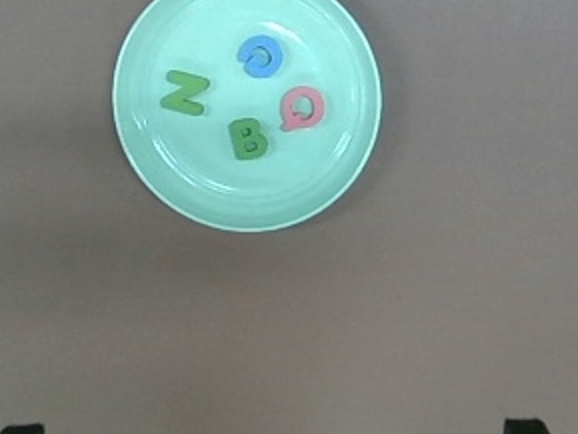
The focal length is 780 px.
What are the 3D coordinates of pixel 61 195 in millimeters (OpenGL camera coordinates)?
(-180, 18, -624)

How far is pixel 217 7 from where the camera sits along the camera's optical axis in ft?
1.878

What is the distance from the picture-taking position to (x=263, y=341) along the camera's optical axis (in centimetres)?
64.5

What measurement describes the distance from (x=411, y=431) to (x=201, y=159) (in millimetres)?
286

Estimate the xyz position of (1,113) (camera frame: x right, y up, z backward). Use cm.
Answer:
(-22.4, 8.2, -60.9)

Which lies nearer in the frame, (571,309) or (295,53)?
(295,53)

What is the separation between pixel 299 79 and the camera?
0.583 metres

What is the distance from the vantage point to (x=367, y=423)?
658 mm

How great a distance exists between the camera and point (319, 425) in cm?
66.2

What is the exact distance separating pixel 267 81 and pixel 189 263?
0.526 ft

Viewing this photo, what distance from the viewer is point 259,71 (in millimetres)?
583

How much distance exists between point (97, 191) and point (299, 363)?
0.215 m

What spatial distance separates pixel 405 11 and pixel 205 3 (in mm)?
150

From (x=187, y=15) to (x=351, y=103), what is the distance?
0.458 feet

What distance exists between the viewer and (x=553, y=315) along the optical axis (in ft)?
2.044

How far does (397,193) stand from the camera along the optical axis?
23.84 inches

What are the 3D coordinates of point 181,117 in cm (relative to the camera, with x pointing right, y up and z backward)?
(-8.2, 7.8, -59.6)

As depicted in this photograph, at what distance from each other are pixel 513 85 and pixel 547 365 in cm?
23.2

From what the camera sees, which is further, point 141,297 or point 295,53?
point 141,297

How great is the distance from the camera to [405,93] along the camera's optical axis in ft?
1.918
